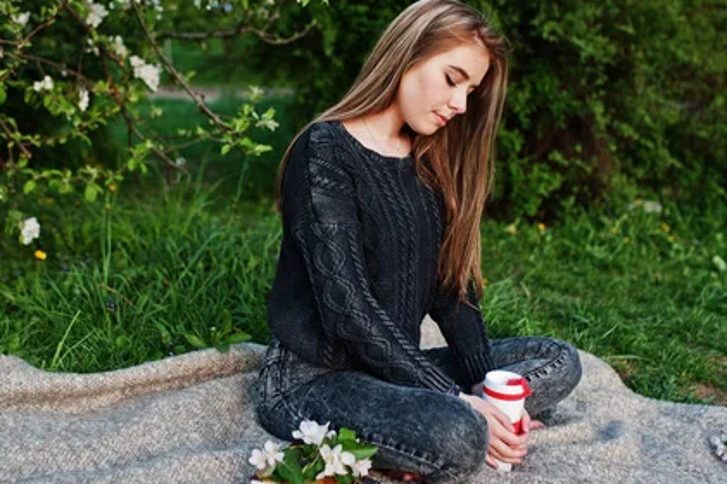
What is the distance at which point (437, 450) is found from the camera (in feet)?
7.73

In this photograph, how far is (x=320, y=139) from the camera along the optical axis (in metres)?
2.59

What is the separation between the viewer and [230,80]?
731 centimetres

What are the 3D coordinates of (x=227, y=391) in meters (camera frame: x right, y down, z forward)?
(-0.41, 0.44, 2.92)

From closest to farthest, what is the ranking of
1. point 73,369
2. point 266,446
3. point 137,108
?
point 266,446 < point 73,369 < point 137,108

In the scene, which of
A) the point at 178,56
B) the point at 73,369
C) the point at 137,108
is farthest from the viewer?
the point at 178,56

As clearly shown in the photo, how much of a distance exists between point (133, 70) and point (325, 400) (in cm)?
192

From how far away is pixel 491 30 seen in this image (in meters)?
2.67

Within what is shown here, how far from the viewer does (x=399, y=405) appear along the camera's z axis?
243 centimetres

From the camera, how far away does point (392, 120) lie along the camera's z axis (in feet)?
9.08

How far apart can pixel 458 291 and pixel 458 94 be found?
611 millimetres

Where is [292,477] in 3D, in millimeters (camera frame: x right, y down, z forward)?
(-160, 529, 2219)

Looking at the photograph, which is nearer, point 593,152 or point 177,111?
point 593,152

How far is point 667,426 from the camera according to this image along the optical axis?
310cm

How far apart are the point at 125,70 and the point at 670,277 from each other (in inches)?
109

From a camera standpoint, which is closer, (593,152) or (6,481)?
(6,481)

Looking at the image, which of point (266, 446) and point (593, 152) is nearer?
point (266, 446)

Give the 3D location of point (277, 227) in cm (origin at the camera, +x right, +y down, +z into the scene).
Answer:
(-39, -7, 445)

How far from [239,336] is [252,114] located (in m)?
0.76

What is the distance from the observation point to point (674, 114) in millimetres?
5597

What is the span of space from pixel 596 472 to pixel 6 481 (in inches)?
60.2

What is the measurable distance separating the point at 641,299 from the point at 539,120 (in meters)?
1.38

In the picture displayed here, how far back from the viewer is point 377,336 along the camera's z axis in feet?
8.17
